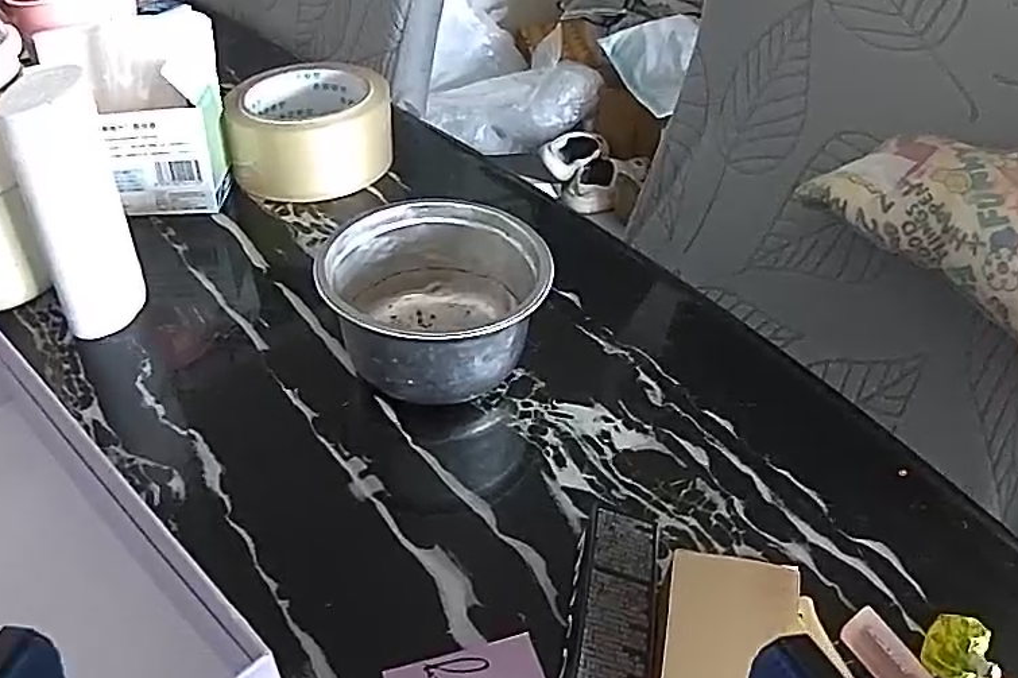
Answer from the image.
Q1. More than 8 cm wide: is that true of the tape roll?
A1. yes

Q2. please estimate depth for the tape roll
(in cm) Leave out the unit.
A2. 45.4

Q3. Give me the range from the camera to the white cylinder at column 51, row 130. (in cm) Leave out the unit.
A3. 32.7

